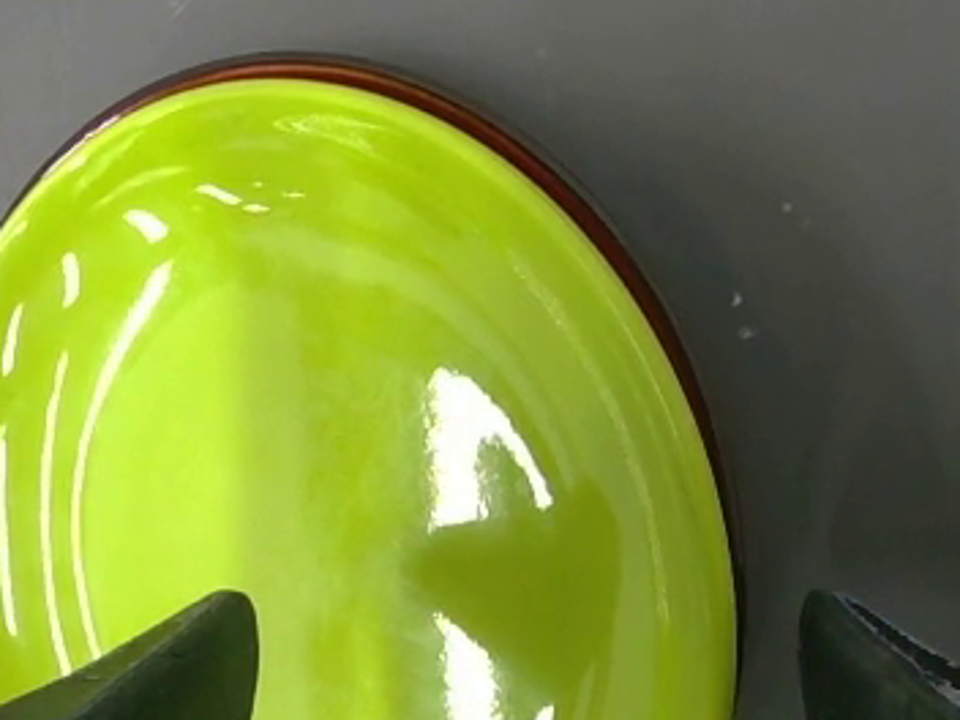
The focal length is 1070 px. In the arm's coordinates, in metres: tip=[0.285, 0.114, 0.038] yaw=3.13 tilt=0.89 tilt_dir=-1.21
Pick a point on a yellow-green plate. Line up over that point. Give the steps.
Yellow-green plate: at (323, 557)
Spot straight below the gripper: (548, 605)
Offset right in the picture ≈ -0.041 m
Offset up in the picture ≈ 0.005 m
Picture right, in the arm's axes = (cos(yaw), sin(yaw)) = (cos(3.13), sin(3.13)) = (-1.000, 0.012)
Picture up, in the arm's axes = (-sin(yaw), cos(yaw)) = (-0.012, -1.000)
Move = offset right × picture right + offset up × picture up = -0.041 × (-1.000, 0.012) + 0.005 × (-0.012, -1.000) = (0.041, -0.005) m
Target = tip + move = (0.285, 0.114) + (0.041, -0.005) = (0.326, 0.109) m
Length of the move = √(0.041² + (-0.005)²) = 0.041 m
Lined up already (within 0.02 m)? 0.041 ≥ 0.02, so no
